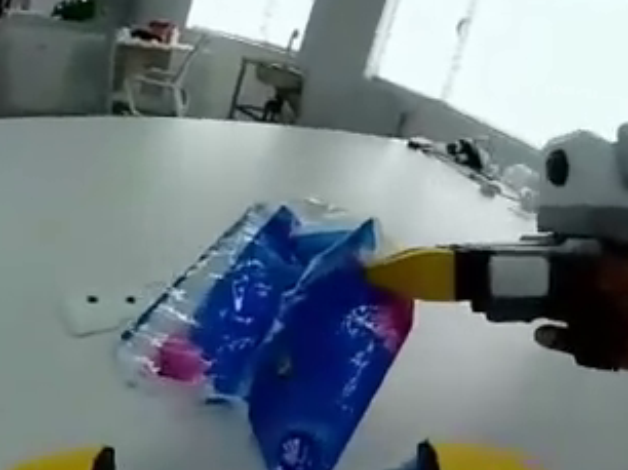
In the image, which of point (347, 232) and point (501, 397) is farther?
point (501, 397)

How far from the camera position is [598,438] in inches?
13.85

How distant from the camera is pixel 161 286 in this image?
0.365m

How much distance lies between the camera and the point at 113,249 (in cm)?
39.2

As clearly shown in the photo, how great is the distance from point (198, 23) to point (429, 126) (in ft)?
9.043

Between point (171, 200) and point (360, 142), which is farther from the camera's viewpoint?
point (360, 142)

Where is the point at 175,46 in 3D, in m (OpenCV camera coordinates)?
(-1.016, -1.455, 2.960)

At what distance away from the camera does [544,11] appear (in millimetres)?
1977

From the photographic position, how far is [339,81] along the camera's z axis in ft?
9.586

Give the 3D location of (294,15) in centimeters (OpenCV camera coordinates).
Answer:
(-11.8, -177.0, 317.6)

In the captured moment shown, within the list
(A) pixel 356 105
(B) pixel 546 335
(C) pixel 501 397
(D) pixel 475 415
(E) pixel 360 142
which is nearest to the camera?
(B) pixel 546 335

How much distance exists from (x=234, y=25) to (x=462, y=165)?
2887 millimetres

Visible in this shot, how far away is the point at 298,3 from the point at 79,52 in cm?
240.2

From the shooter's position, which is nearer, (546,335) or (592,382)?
(546,335)

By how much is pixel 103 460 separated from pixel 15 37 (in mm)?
1463

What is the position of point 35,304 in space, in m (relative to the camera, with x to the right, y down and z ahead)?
(-0.217, 0.053, 0.287)

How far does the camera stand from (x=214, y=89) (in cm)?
369.9

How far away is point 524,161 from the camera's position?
2.190 m

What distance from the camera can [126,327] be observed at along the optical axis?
30.5cm

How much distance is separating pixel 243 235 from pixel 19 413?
17.7cm

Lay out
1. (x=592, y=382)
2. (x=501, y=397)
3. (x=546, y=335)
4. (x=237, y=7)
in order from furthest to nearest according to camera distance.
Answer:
1. (x=237, y=7)
2. (x=592, y=382)
3. (x=501, y=397)
4. (x=546, y=335)

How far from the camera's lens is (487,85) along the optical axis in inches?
90.65

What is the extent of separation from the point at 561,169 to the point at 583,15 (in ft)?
7.908
